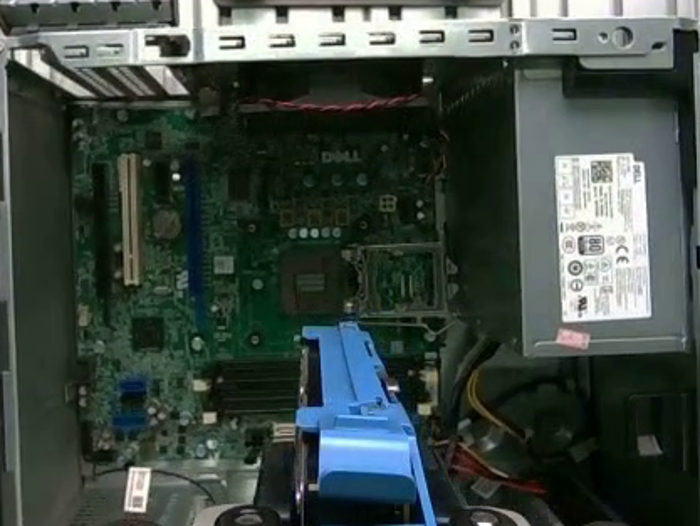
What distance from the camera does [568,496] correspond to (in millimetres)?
432

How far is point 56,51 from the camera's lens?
0.899ft

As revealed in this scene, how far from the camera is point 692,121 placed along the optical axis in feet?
1.009

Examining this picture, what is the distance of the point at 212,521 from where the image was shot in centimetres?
11.5

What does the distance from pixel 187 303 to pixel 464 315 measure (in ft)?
0.592

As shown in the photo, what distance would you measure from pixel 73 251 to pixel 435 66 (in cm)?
26.8

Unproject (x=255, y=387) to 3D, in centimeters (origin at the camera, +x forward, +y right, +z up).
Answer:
(44.5, -6.3, -8.2)

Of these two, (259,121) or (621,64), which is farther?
(259,121)

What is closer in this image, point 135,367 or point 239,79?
point 239,79

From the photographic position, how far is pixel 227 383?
443 mm

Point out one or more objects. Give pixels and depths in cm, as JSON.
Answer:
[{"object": "disk", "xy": [358, 427], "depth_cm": 13.8}]

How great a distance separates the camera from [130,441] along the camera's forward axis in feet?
1.452

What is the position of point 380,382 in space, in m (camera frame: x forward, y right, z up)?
(0.189, 0.008, -0.033)

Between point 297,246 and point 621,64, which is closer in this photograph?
point 621,64

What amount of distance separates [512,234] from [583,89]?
0.244 ft

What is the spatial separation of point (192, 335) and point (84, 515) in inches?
5.10

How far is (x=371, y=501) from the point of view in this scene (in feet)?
0.401

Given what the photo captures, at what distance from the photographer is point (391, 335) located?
17.81 inches
